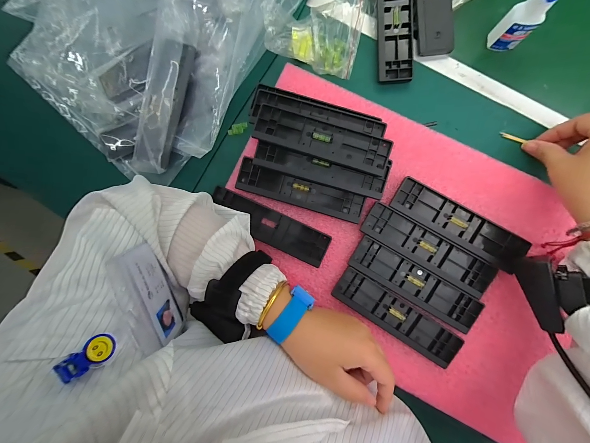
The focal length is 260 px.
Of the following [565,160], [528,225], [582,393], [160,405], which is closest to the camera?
[160,405]

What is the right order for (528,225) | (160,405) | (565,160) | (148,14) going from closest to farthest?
(160,405) → (565,160) → (528,225) → (148,14)

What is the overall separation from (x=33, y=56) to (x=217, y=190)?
29.4cm

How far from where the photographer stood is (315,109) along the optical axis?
30.7 cm

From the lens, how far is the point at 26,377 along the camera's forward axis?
0.161 meters

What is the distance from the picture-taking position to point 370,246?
312 mm

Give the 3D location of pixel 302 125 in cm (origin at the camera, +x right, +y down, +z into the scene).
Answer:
(0.9, -11.4, 30.2)

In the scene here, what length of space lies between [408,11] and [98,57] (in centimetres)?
41.8

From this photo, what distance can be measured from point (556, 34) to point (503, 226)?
300mm

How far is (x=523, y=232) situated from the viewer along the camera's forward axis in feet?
0.976

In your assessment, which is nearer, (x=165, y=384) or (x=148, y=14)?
(x=165, y=384)

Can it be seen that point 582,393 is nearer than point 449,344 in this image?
Yes

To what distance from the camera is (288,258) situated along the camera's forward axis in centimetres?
32.6

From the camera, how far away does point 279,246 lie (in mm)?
326

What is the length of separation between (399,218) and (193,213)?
9.44 inches

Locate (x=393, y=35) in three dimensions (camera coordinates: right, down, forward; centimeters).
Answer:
(12.4, -23.4, 32.0)

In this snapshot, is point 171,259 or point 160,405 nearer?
point 160,405

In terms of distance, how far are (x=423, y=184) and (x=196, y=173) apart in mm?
295

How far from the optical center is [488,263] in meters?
0.296

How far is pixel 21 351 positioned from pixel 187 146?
253 mm

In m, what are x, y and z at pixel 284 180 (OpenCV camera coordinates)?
(-0.014, -0.051, 0.317)

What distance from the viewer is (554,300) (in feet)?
0.804

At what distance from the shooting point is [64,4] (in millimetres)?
354
